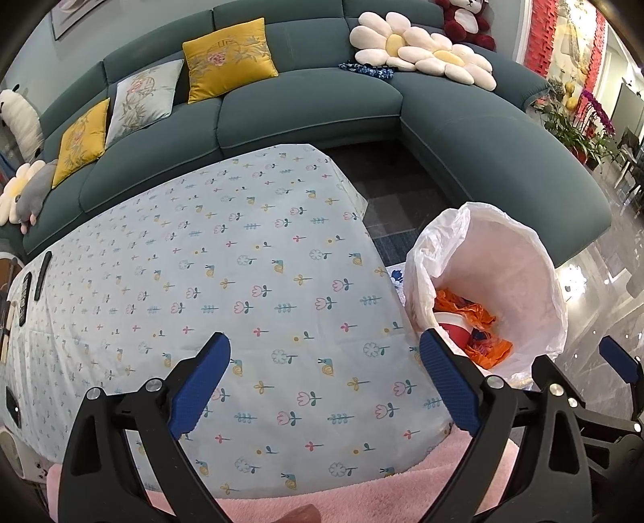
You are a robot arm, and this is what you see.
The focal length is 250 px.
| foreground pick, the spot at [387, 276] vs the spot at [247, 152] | the spot at [387, 276] |
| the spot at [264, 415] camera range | 21 cm |
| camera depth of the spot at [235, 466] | 18 cm |
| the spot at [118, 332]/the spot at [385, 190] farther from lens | the spot at [385, 190] |
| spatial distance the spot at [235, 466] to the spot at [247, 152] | 85 cm |
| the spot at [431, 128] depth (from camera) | 66 cm |
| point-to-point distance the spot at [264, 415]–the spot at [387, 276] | 21 cm |
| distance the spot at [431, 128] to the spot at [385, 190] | 38 cm |
